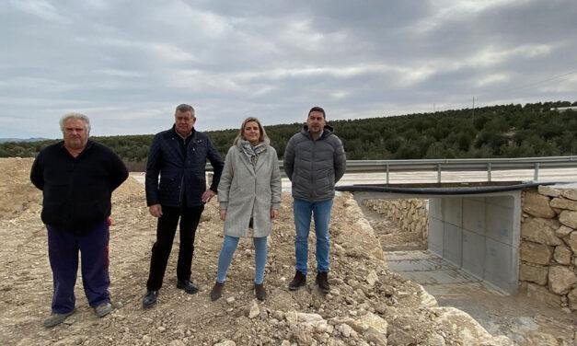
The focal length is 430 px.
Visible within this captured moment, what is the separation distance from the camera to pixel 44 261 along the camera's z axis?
6.08 metres

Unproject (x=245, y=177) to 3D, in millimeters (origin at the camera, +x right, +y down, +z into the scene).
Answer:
(-423, 41, 4176)

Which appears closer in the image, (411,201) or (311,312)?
(311,312)

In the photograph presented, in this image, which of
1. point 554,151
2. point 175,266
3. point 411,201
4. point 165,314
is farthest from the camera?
point 554,151

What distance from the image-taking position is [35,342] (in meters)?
3.68

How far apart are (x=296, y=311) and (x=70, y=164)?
258 centimetres

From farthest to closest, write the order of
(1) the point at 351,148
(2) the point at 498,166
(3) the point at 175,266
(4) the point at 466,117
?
1. (4) the point at 466,117
2. (1) the point at 351,148
3. (2) the point at 498,166
4. (3) the point at 175,266

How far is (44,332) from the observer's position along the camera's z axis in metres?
3.85

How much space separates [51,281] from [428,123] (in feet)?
119

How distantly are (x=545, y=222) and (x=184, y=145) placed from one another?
1016 centimetres

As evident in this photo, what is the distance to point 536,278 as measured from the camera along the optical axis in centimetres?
1125

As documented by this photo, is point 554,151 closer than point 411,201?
No

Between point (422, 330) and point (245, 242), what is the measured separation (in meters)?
2.98

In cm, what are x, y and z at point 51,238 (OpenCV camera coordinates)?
(-221, 61, 398)

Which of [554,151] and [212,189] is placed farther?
[554,151]

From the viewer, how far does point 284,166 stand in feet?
15.8

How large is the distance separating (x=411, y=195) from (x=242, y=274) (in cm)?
713

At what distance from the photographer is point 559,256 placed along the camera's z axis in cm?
1073

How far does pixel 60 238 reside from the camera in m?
3.98

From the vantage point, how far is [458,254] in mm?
14531

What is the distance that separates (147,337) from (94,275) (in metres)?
0.90

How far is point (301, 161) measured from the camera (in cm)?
464

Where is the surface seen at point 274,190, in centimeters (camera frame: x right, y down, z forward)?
(-14, 17, 438)
